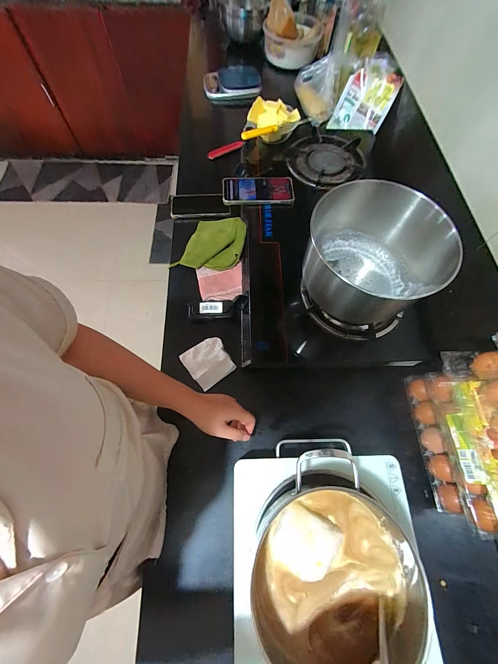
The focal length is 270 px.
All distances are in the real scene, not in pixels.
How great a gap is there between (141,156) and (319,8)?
1469 mm

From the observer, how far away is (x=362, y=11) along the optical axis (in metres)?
0.720

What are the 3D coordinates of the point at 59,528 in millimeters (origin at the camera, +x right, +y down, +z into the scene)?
(-131, 136, 185)

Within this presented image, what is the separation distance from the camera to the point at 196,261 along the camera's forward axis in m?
0.649

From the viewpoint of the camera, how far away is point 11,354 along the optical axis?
0.197 metres

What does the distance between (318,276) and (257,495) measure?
388 mm

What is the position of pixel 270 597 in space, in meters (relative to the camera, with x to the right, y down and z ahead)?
(0.028, 0.348, 0.352)

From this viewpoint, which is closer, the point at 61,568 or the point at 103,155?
the point at 61,568

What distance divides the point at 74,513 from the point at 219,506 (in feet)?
1.110

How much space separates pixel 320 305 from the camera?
0.499 m

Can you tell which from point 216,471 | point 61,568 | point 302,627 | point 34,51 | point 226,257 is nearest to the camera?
point 61,568

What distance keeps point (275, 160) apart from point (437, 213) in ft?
1.771

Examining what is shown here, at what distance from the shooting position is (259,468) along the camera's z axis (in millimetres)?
446

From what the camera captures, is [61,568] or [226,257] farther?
[226,257]

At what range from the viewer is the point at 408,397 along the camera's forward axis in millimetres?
540

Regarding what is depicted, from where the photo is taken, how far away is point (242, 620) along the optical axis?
1.213ft

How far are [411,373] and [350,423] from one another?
0.164 metres

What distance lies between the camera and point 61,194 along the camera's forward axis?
1917 mm

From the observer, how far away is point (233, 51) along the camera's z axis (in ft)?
4.355

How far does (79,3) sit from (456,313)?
7.640ft

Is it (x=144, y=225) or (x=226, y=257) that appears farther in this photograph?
(x=144, y=225)

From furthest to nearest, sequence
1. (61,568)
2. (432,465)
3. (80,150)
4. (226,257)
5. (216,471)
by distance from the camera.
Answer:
(80,150) → (216,471) → (226,257) → (432,465) → (61,568)

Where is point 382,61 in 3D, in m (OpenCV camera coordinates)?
(0.355, -0.721, 0.715)
